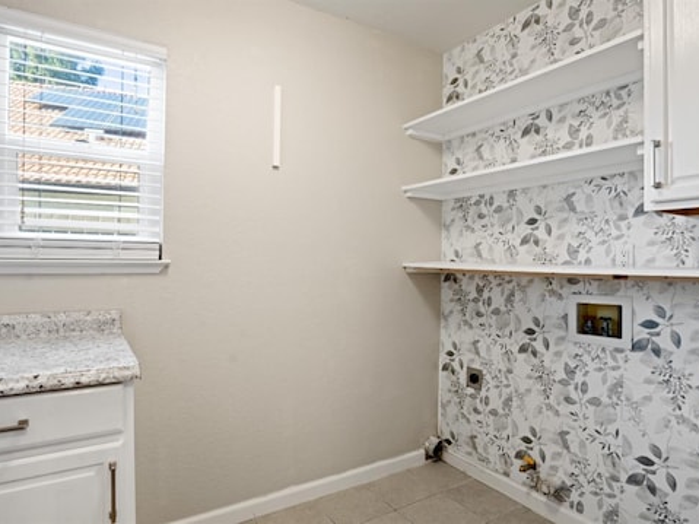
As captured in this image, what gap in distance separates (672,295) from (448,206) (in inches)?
47.9

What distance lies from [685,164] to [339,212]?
1.40 meters

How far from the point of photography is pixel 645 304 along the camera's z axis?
1.66 m

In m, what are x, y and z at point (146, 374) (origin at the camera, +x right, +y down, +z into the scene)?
(-0.82, 0.45, 1.70)

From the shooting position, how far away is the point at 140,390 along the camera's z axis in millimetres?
1690

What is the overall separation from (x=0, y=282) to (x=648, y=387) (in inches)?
95.2

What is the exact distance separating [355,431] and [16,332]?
157 centimetres

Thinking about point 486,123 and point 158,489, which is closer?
point 158,489

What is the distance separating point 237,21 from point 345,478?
2273 millimetres

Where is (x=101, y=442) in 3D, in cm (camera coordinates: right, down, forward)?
(-66, 48, 112)

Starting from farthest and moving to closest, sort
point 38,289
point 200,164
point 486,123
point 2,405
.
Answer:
1. point 486,123
2. point 200,164
3. point 38,289
4. point 2,405

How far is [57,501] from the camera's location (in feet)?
3.48

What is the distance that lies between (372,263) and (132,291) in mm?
1180

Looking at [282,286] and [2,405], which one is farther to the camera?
[282,286]

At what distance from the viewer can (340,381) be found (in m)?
2.20

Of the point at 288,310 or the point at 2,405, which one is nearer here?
the point at 2,405

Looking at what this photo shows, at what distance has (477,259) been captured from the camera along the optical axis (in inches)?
92.2

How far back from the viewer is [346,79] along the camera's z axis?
220cm

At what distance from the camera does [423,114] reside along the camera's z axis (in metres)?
2.48

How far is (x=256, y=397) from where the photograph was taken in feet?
6.39

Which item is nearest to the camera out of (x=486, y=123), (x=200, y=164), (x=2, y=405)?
(x=2, y=405)

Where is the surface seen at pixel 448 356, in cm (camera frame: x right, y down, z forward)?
(59, 56, 251)

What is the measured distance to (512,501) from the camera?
2092 millimetres
